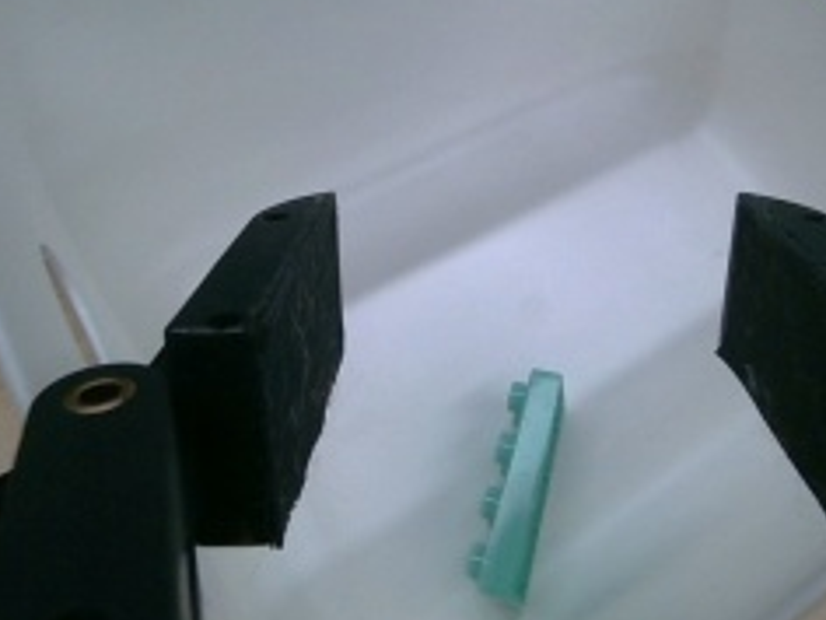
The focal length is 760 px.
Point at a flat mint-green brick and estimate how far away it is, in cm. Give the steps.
Location: (523, 488)
Opposite edges: (493, 481), (548, 493)
Apparent size = sqrt((548 - 493)**2 + (493 - 481)**2) = 56 px
True size ~ 1.7 cm
Depth = focal length * true size / apparent size = 760 * 1.7 / 56 = 23.1 cm
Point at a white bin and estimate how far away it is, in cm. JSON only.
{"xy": [246, 36], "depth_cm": 21.1}
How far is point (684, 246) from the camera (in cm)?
29.8
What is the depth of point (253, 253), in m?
0.085
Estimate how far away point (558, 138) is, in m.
0.315
